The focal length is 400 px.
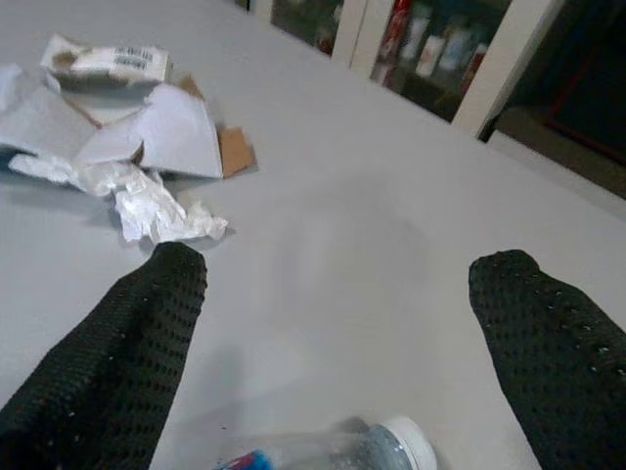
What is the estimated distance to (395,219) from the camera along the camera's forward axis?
13.02 inches

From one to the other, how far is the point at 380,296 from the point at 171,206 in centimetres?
15.2

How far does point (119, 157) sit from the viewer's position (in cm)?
27.2

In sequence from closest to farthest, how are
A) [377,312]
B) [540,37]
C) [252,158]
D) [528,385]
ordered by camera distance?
[528,385] < [377,312] < [252,158] < [540,37]

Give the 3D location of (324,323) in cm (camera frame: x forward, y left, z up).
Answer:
(24.3, -0.6, -5.7)

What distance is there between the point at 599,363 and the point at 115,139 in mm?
309

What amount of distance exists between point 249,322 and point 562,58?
918mm

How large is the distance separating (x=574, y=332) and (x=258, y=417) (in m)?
0.166

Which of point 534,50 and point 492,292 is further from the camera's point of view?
point 534,50

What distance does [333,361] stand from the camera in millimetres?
226

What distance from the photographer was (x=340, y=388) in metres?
0.216

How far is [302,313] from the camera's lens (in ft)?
0.803

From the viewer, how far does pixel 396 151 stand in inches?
16.16

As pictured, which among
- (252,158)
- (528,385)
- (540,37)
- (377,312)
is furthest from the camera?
(540,37)

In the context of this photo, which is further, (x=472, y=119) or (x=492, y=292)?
(x=472, y=119)

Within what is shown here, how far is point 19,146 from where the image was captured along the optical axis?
10.01 inches

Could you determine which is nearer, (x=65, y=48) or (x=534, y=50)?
(x=65, y=48)

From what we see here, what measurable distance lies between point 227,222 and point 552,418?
0.234 meters

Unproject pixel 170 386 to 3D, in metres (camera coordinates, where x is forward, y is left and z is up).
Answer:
(0.078, 0.028, -0.031)

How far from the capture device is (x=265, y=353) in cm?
22.1

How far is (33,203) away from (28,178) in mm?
28

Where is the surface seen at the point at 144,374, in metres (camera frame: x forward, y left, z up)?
(0.068, 0.029, -0.025)

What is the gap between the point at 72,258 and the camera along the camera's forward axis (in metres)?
0.240
